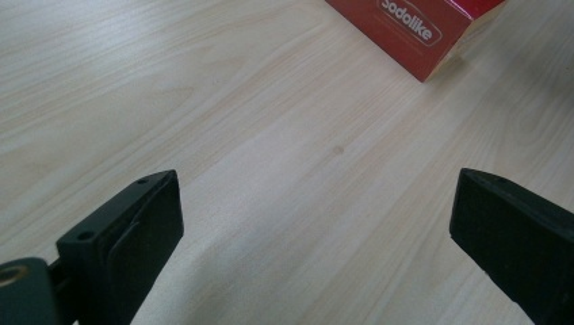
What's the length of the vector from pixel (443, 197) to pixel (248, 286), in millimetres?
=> approx 117mm
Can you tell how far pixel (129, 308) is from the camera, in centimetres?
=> It's 6.6cm away.
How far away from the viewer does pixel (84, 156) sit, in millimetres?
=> It's about 146mm away.
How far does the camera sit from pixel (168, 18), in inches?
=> Somewhere near 7.9in.
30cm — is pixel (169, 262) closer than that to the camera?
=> Yes
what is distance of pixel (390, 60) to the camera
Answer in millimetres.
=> 212mm from the camera.
